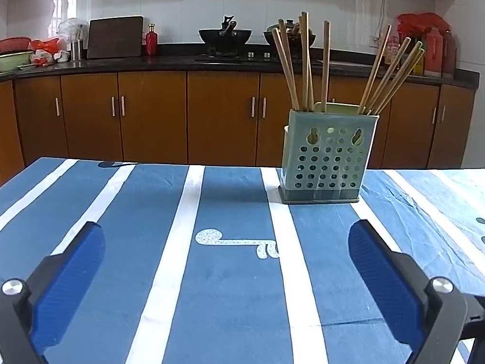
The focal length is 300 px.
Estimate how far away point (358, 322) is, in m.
0.217
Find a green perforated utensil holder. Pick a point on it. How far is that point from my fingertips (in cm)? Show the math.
Where the fingertips would meet: pixel (227, 219), depth ≈ 13.1 cm
Green perforated utensil holder: pixel (326, 149), depth ≈ 40.8 cm
Forward = object depth − fingertip depth = 40.8 − 13.1 = 27.7 cm
Right of the fingertips ≈ 14.1 cm
Down from the fingertips ≈ -2.6 cm
Straight-line distance = √(forward² + right² + down²) = √(27.7² + 14.1² + (-2.6)²) = 31.2 cm
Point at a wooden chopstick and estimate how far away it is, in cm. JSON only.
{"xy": [366, 92], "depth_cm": 39.0}
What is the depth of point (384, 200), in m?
0.442
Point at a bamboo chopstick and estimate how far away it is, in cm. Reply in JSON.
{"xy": [294, 101], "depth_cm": 38.1}
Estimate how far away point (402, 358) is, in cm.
16.8
